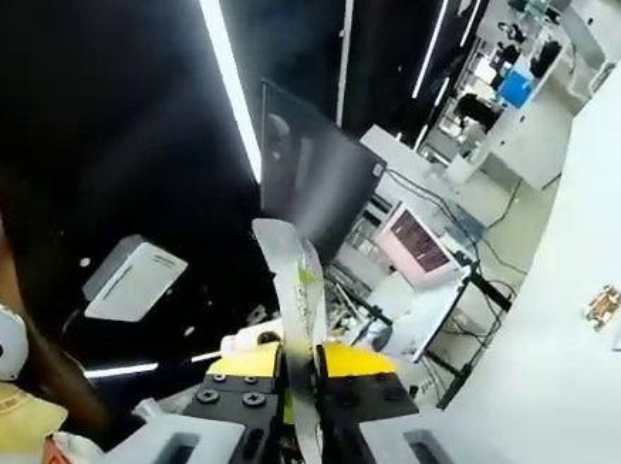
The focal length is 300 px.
Give the depth of the point at (529,348) relative to the camera. (in meters)
Roughly 0.40 meters
How far off is the point at (436,77) from whoever took this picture in meters?
Roughly 4.89 meters
Where along the depth axis is the point at (155,125), counting from the camera in meters?
Roughly 2.00 meters
Work out how far the point at (147,122) is from the camera's viewpoint. (in meters)
Roughly 1.92 meters
Q: distance between the point at (436,77) and the point at (147,122) in meters?
Roughly 5.21 meters
Which object lies further away from the lens, the point at (532,117) or the point at (482,75)?
The point at (482,75)
Give the depth of the point at (192,122) relative to the camera. (in meters)
Roughly 2.25 meters
